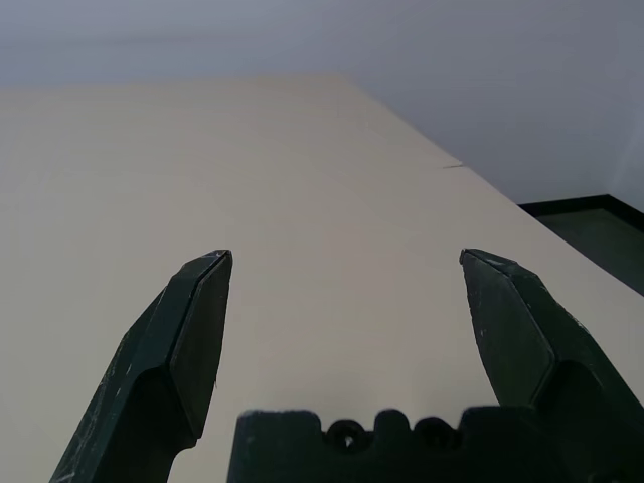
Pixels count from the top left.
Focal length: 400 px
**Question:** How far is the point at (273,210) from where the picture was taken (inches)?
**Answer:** about 14.4 in

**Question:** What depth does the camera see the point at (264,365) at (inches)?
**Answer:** about 8.6 in

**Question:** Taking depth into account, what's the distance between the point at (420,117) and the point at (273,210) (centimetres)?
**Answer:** about 87.8 cm

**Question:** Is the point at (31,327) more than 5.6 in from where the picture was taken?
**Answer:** yes

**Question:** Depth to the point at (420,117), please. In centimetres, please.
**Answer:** about 111.3 cm

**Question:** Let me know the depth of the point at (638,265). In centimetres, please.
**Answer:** about 143.3 cm

